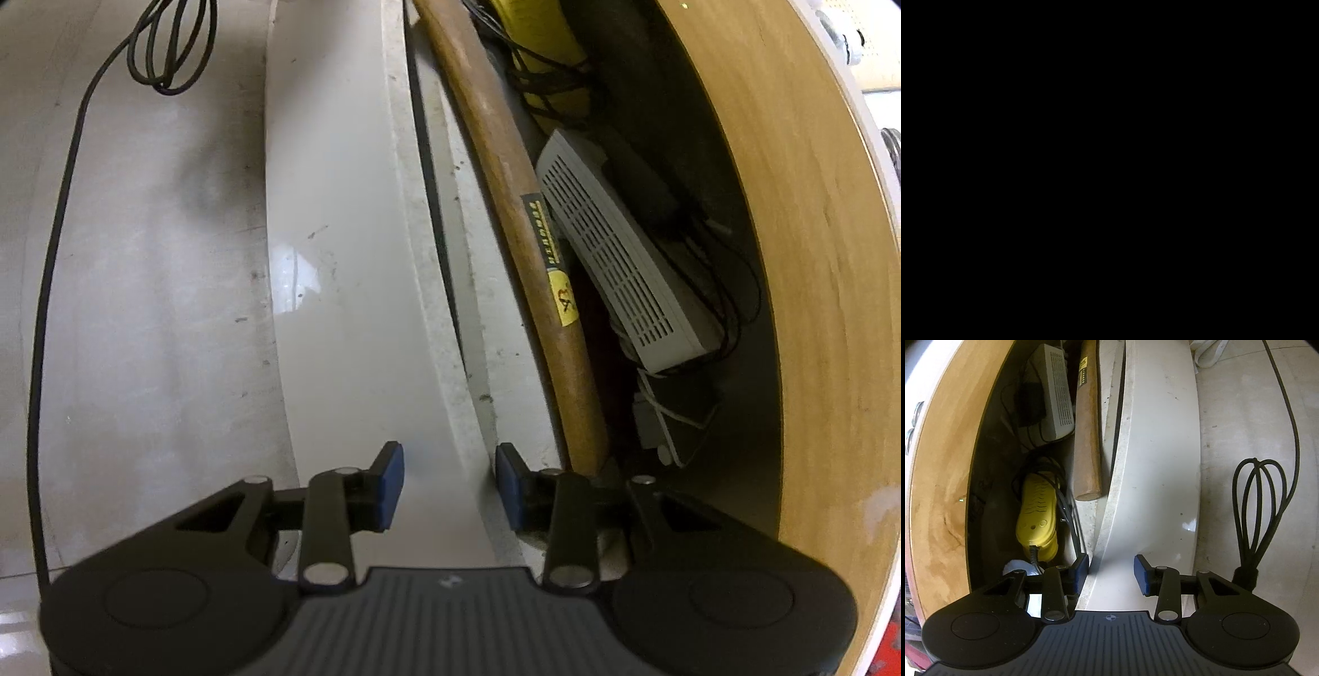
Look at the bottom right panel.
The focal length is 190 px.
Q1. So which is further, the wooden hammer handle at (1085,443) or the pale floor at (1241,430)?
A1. The pale floor is more distant.

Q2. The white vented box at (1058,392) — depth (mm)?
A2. It's roughly 212 mm from the lens.

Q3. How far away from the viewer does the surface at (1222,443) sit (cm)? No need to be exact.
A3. Its depth is about 26 cm.

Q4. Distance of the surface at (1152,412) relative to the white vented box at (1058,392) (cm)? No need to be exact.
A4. About 14 cm apart.

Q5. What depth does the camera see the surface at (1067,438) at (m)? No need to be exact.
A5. The depth is 0.25 m.

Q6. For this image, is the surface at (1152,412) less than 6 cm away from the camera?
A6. No

